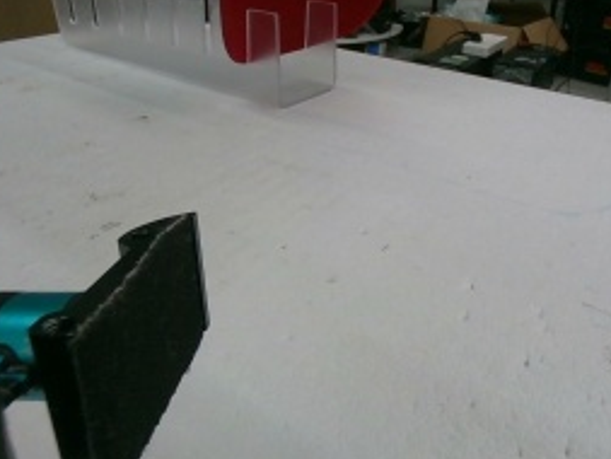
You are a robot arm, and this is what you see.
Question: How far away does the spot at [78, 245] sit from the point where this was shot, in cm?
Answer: 24.2

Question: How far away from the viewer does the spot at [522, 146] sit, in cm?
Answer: 32.0

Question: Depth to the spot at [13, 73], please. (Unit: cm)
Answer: 47.4

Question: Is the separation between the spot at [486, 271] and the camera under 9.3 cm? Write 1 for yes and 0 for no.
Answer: 0

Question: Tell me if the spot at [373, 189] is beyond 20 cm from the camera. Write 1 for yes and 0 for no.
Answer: 1

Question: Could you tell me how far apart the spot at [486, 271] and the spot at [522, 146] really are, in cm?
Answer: 14.3

